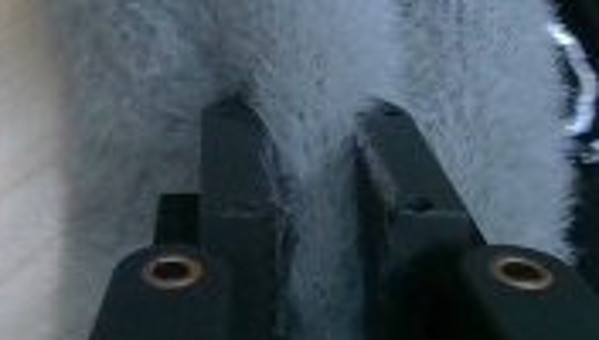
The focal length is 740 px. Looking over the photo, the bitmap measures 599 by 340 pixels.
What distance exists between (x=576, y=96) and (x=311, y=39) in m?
0.08

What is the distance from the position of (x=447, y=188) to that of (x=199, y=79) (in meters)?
0.04

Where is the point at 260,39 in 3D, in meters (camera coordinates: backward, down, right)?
(-0.100, -0.018, -0.006)

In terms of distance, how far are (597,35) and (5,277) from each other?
133mm

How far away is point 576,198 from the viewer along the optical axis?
151mm

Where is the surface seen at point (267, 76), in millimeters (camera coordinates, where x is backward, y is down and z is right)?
(-99, -13, -5)

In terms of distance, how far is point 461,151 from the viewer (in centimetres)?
11.8

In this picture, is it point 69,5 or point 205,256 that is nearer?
point 205,256

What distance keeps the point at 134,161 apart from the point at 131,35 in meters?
0.02

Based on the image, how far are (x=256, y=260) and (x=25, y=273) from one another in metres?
0.07

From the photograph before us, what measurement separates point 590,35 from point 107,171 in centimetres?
11.0

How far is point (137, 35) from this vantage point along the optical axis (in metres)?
0.11

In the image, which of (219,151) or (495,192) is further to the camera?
(495,192)

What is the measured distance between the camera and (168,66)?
0.360ft

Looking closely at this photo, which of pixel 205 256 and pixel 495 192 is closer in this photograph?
pixel 205 256

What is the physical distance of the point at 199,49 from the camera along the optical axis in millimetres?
108

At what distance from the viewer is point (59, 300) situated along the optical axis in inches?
5.12

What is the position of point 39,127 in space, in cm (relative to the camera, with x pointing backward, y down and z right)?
(-14.7, -0.9, -5.3)

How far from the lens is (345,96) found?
100mm

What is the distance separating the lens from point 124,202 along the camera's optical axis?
120 mm

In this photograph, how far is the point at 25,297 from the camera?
134mm
